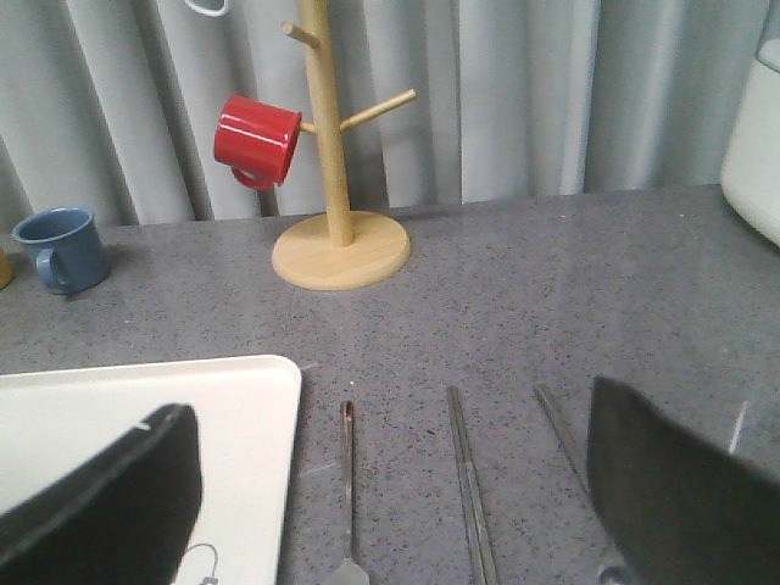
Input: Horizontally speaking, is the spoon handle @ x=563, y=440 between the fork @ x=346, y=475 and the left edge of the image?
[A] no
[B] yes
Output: [A] no
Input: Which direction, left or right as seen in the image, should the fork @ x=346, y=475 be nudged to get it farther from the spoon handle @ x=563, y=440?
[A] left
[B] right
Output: [A] left
